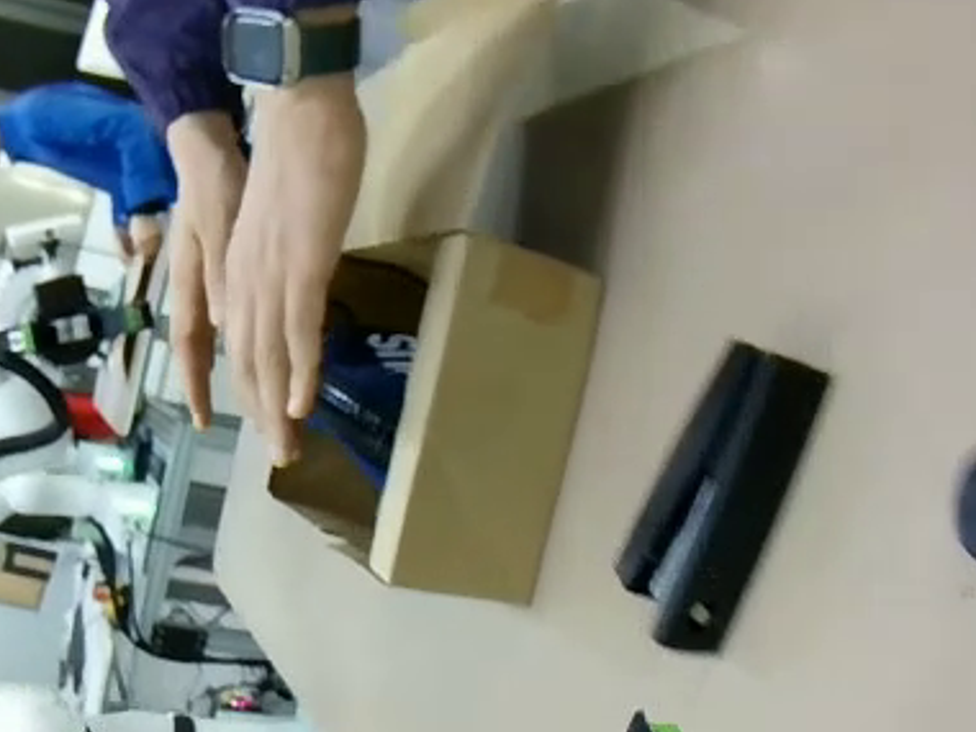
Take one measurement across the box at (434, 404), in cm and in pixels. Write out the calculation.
Real span ≈ 17.8 cm
Edge pixels: (390, 581), (478, 235)
Span in pixels = √((478 - 390)² + (581 - 235)²) = 357 px
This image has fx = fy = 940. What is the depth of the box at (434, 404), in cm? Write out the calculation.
Depth = focal length · real span / span in pixels = 940 · 17.8 / 357 = 46.9 cm
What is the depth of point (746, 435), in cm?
33.1
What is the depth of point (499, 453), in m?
0.474
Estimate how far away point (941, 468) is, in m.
0.272
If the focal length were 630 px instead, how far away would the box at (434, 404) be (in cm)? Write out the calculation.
Depth = focal length · real span / span in pixels = 630 · 17.8 / 357 = 31.4 cm
